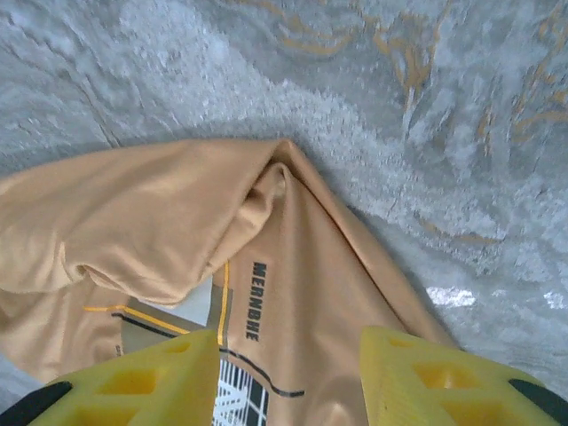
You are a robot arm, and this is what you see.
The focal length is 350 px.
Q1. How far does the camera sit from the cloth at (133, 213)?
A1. 20.4 cm

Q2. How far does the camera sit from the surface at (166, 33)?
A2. 18.3 cm

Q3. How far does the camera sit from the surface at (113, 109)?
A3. 21.1 cm

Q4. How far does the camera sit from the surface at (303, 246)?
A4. 17.0 cm

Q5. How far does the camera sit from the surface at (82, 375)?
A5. 6.8 cm

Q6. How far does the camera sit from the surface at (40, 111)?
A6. 23.4 cm

